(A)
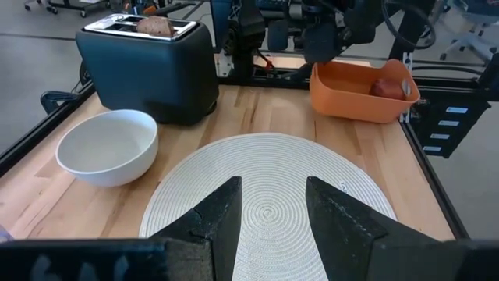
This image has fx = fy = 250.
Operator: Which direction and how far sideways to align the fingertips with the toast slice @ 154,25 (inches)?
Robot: Left: 7.1 in
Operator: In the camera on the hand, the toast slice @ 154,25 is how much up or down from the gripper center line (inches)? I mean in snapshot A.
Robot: Up: 3.9 in
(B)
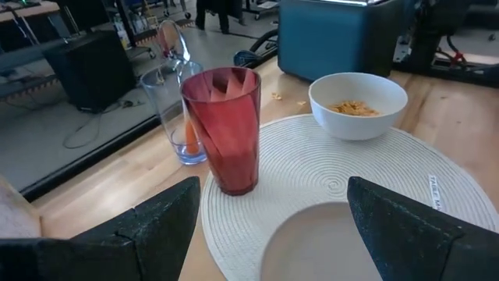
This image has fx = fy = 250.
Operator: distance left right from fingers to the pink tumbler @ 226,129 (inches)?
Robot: Left: 1.5 in
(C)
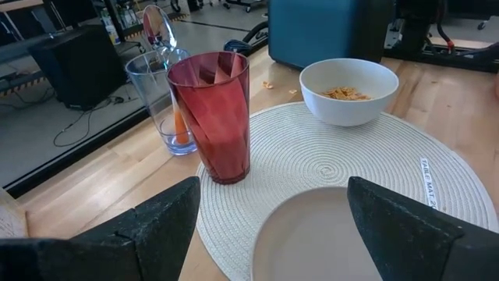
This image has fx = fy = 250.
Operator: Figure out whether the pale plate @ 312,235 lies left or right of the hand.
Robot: Right
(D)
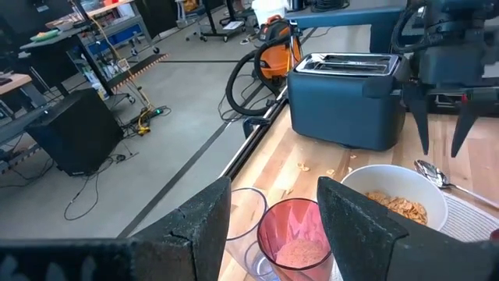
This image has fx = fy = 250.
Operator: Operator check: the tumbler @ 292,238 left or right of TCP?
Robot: Right
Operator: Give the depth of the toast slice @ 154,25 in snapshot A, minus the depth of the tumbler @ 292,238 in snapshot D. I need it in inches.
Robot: 3.3 in
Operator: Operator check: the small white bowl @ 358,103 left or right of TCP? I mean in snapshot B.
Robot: Right
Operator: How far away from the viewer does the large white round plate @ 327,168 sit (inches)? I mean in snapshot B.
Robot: 14.7 in
